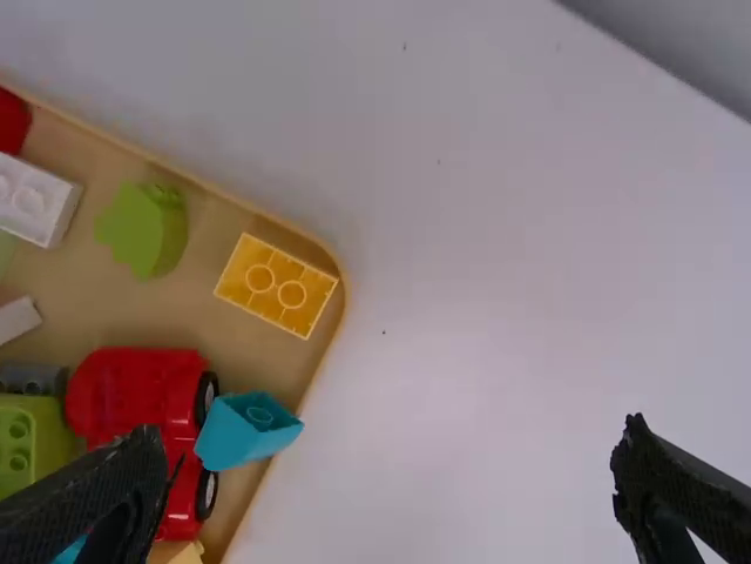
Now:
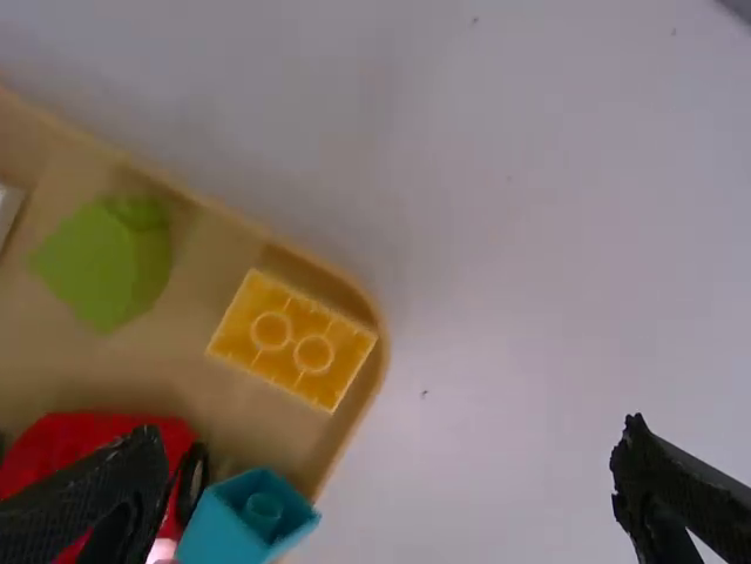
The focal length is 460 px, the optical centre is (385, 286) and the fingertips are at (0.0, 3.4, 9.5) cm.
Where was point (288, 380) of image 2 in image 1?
[274, 315]
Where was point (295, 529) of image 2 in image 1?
[283, 427]
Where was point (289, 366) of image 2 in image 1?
[274, 304]
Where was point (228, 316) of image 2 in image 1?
[228, 268]
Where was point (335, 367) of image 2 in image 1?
[307, 304]
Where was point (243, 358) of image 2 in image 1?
[240, 299]
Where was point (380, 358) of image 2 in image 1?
[345, 301]
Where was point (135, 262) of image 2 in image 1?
[163, 228]
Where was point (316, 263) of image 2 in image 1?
[292, 229]
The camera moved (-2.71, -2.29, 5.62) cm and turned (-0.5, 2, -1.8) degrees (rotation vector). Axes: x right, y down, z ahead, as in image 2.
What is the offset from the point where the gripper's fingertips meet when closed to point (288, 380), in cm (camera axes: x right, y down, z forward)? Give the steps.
In image 1: (274, 315)
Lens distortion: small
With the camera's turn undone = (274, 315) rotated by (0.5, -2, 1.8) degrees = (256, 307)
Parallax in y = 307 - 380 = -73 px
Pixels from centre = 307 - 286 = 21 px
Depth = (focal length · move down - pixels from centre · move ahead) / parallax = (460 · (-2.29) - 21 · 5.62) / (-73) = (-1053.4 - 118.02) / (-73) = -1171.42 / (-73) = 16.0 cm
Right of the camera = (x - centre x) · depth / focal length = (288 - 385) · 16.0 / 460 = -3.4 cm
Down from the camera = (y - centre y) · depth / focal length = (380 - 286) · 16.0 / 460 = 3.3 cm
From the fingertips = (right, down, depth) - fingertips = (-3.4, 3.3, 16.0) - (0.0, 3.4, 9.5) = (-3.4, -0.1, 6.5) cm
Between the fingers? no
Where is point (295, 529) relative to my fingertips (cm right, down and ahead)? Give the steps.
In image 1: (283, 427)
Lens distortion: small
With the camera's turn undone = (283, 427) rotated by (0.5, -2, 1.8) degrees = (262, 420)
Parallax in y = 420 - 529 = -109 px
Pixels from centre = 420 - 286 = 134 px
Depth = (focal length · move down - pixels from centre · move ahead) / parallax = (460 · (-2.29) - 134 · 5.62) / (-109) = (-1053.4 - 753.08) / (-109) = -1806.48 / (-109) = 16.6 cm
Right of the camera = (x - centre x) · depth / focal length = (295 - 385) · 16.6 / 460 = -3.2 cm
Down from the camera = (y - centre y) · depth / focal length = (529 - 286) · 16.6 / 460 = 8.8 cm
From the fingertips = (right, down, depth) - fingertips = (-3.2, 8.8, 16.6) - (0.0, 3.4, 9.5) = (-3.2, 5.4, 7.1) cm
Between the fingers? no
